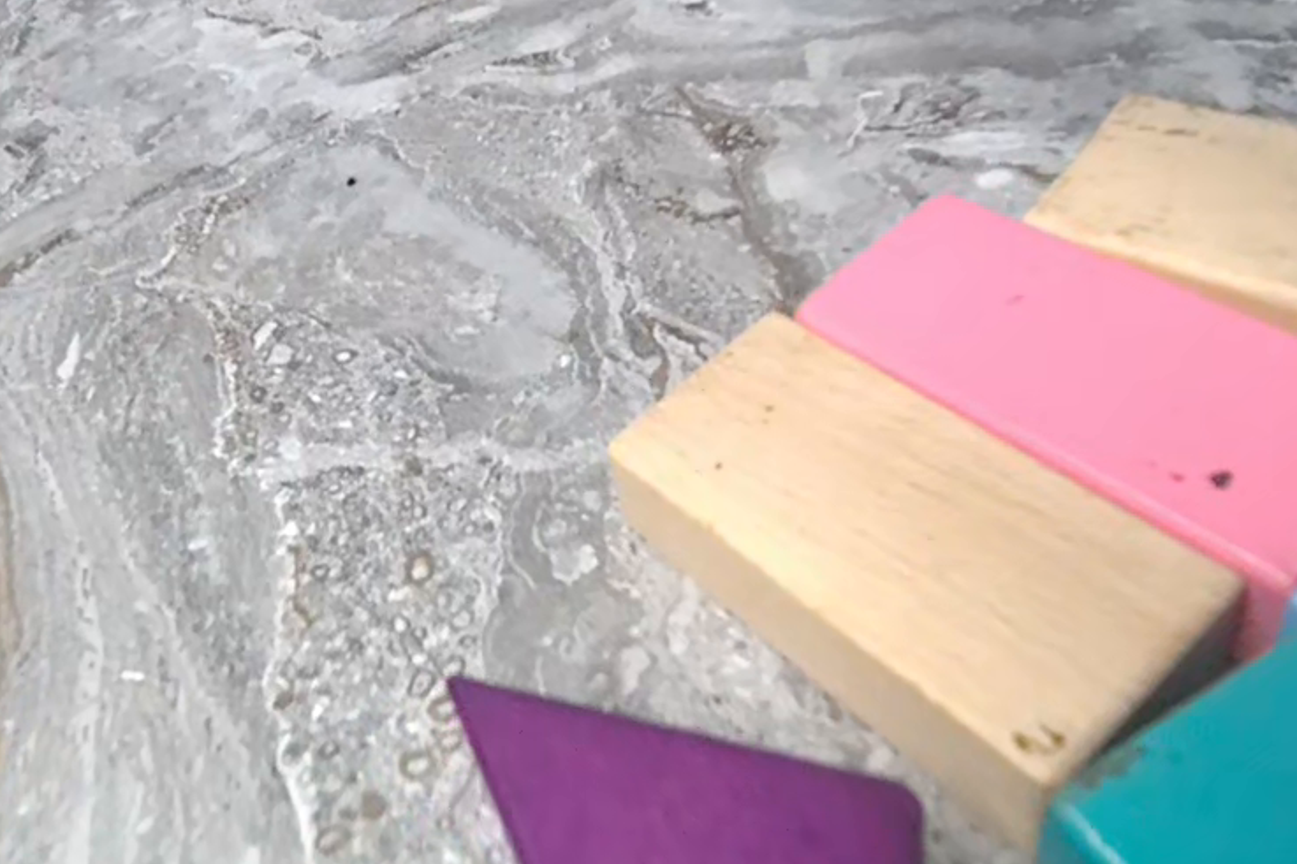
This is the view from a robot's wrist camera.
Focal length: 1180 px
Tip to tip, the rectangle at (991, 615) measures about 57mm.
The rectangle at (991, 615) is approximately 30mm in width.
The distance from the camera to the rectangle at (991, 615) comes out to 111mm.
